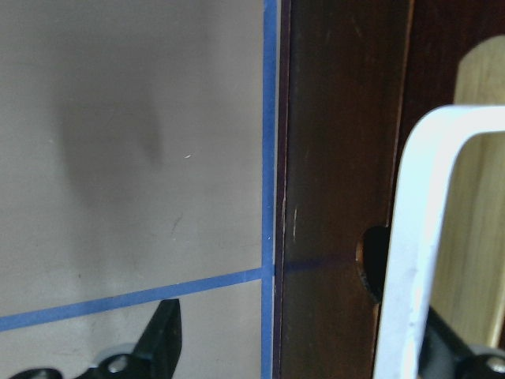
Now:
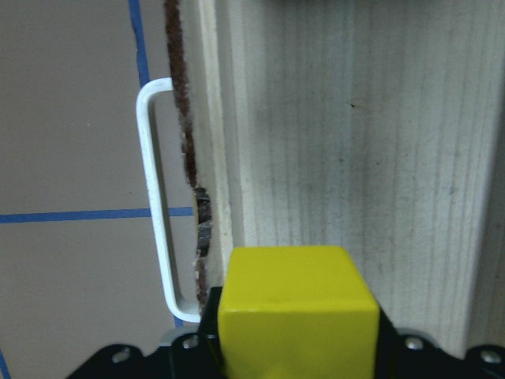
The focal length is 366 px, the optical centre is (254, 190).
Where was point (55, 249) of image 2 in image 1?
out of view
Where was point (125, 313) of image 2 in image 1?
out of view
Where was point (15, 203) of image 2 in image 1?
out of view
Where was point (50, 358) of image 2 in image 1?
out of view
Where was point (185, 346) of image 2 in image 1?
on the gripper
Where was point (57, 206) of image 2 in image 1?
out of view
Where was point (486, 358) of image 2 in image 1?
on the gripper
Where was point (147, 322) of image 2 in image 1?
out of view
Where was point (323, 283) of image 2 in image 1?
out of view
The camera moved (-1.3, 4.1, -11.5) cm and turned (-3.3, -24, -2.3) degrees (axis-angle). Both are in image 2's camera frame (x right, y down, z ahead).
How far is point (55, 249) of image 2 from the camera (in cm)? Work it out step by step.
Same point in image 1: out of view, so can't triangulate
Estimated depth ≈ 41.6 cm
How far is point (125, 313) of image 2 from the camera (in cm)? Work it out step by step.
Same point in image 1: out of view, so can't triangulate
Estimated depth ≈ 43.8 cm
